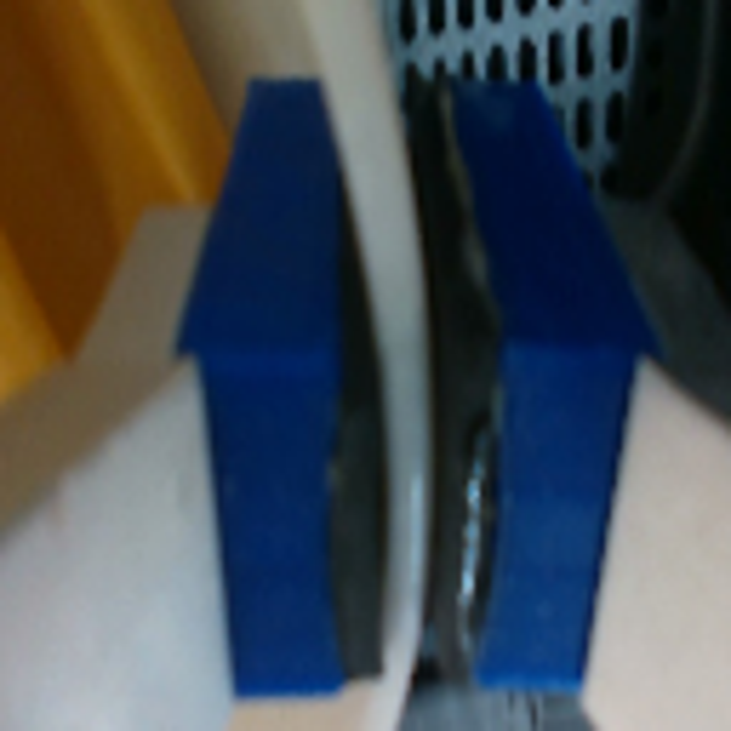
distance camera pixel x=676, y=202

25.0 centimetres.

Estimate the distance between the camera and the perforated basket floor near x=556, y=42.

24.0 centimetres.

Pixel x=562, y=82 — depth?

24.2 centimetres.

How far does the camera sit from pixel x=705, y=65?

23.4 centimetres.

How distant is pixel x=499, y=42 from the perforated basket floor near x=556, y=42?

2.0 centimetres.

